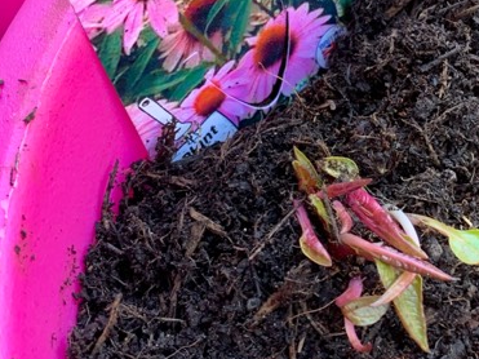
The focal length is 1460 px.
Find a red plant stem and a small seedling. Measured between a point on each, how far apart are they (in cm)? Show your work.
Red plant stem: pixel (393, 257), depth: about 37.7 cm
Small seedling: pixel (385, 249), depth: about 37.8 cm
Offset across the image: about 0.3 cm
Depth offset = 37.8 - 37.7 = 0.1 cm
Total distance = sqrt(offset across the image^2 + depth offset^2) = sqrt(0.3^2 + 0.1^2) = 0.3 cm
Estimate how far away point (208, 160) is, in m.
0.42
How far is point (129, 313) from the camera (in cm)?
38.7
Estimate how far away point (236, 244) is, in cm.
39.9
